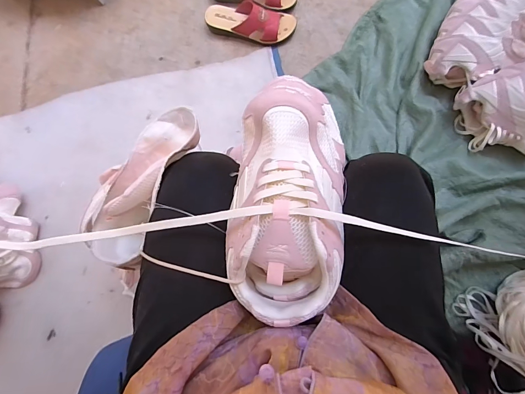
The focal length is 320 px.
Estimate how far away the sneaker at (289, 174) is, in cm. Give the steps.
Opposite edges: (289, 75), (282, 326)
Real span parallel to the image plane ~ 27.5 cm
Span in the image = sqrt((289 - 282)**2 + (326 - 75)**2) = 251 px
Depth = focal length * real span / span in the image = 320 * 27.5 / 251 = 35.1 cm
